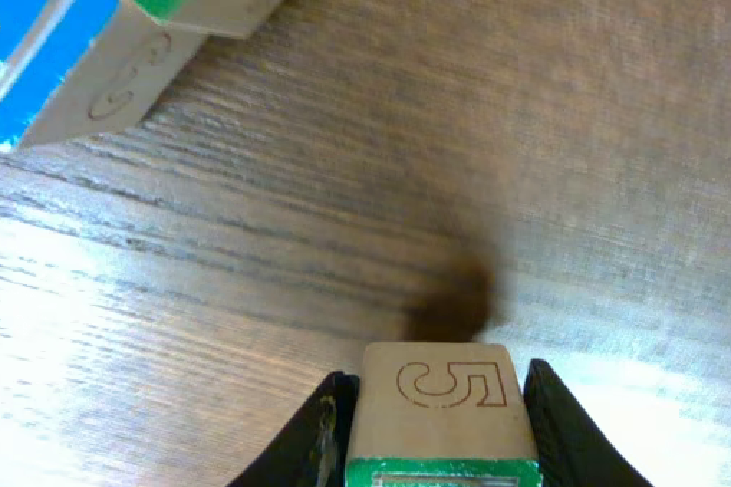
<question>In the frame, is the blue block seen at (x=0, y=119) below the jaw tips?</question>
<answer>no</answer>
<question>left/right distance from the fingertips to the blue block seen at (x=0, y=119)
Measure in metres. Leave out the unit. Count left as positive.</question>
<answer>0.057</answer>
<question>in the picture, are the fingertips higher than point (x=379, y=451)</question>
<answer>yes</answer>
